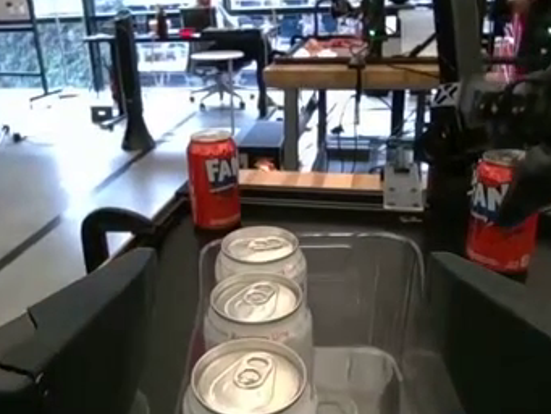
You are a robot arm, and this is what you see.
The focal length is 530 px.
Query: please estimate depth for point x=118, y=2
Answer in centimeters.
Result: 446.5 centimeters from the camera.
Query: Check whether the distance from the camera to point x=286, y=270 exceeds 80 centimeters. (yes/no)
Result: no
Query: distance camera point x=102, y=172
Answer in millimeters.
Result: Point x=102, y=172 sits about 3386 millimeters away.
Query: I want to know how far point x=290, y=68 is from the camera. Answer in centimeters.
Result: Roughly 204.9 centimeters from the viewpoint.
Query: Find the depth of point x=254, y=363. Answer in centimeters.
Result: Somewhere near 26.3 centimeters.
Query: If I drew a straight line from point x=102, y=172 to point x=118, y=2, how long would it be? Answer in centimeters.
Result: approx 192.3 centimeters
